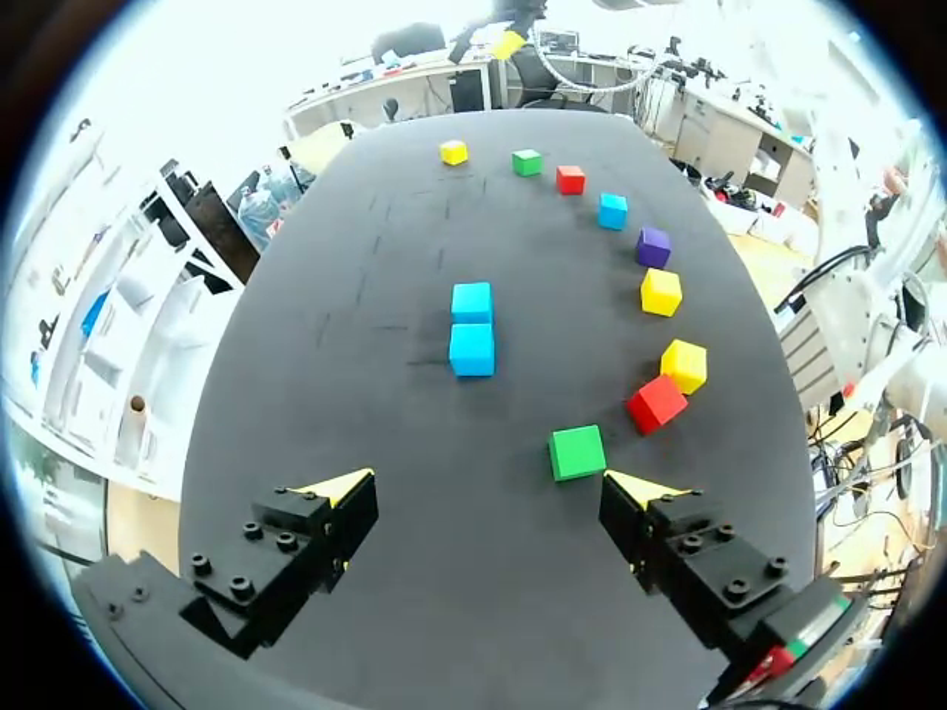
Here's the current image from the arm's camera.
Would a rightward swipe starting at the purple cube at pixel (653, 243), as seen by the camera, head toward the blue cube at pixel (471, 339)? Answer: no
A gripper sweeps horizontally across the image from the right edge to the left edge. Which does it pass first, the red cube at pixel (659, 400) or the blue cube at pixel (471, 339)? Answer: the red cube
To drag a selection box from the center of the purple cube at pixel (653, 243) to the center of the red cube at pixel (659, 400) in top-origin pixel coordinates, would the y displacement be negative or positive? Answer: positive
